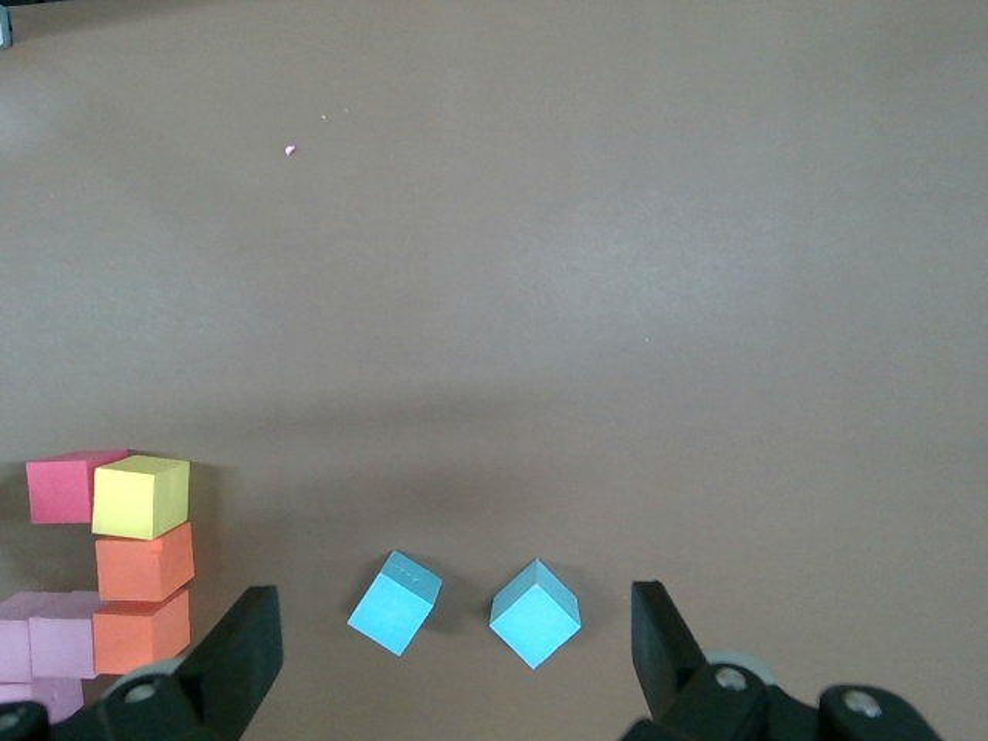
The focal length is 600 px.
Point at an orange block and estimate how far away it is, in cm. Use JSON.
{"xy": [139, 570], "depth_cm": 55.9}
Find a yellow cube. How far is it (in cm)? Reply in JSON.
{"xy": [139, 490], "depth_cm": 55.3}
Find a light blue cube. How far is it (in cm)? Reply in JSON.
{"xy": [533, 613], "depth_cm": 54.5}
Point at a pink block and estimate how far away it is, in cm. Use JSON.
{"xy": [59, 482], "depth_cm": 55.9}
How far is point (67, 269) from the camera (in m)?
0.605
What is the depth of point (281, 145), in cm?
58.3
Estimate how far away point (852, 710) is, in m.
0.094
